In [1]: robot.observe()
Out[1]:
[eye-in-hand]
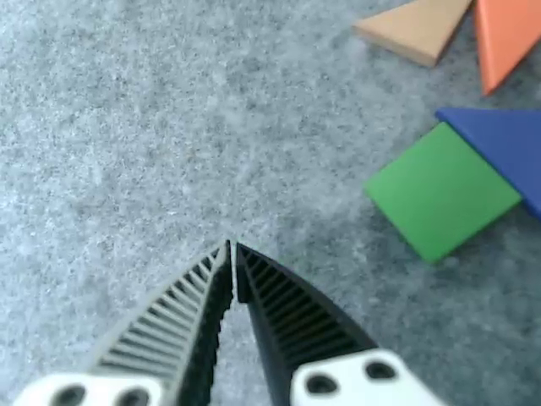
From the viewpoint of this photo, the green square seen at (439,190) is 5.1 in away.
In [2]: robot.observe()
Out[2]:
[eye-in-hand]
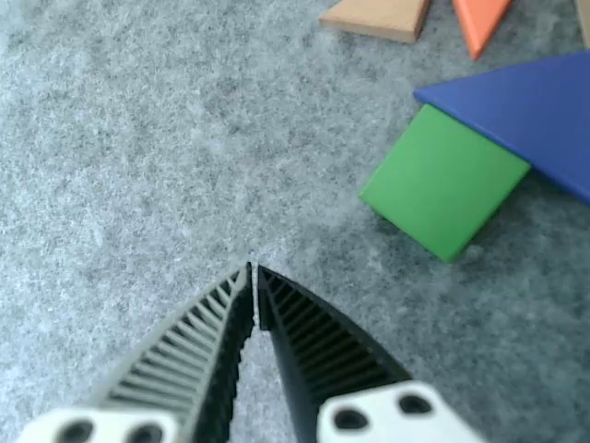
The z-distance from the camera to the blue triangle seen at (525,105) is 4.7 in.
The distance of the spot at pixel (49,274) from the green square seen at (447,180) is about 7.0 in.
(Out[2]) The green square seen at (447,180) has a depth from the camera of 4.9 in.
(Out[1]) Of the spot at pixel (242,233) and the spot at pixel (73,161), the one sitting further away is the spot at pixel (73,161).
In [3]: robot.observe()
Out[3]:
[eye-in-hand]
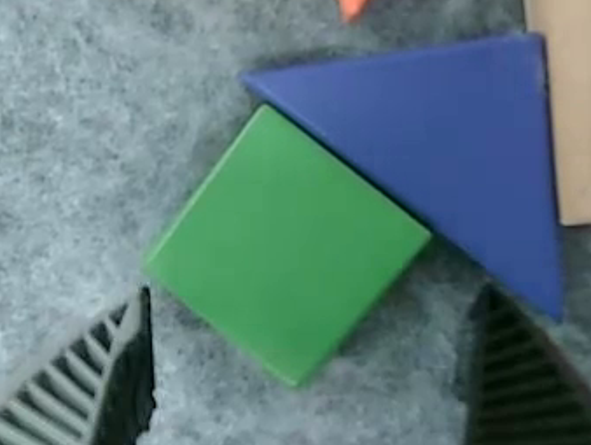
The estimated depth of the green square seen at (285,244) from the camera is 5.2 in.
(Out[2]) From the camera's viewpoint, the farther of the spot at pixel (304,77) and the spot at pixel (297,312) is the spot at pixel (304,77).
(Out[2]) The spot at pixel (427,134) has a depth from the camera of 5.0 in.
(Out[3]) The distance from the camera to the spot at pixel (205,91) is 5.5 in.
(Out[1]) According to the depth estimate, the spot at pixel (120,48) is 7.2 in from the camera.
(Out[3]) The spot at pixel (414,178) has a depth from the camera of 5.2 in.
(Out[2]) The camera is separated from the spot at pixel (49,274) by 7.6 in.
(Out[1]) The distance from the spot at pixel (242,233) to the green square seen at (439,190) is 2.9 in.
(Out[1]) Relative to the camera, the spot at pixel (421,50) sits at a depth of 5.5 in.
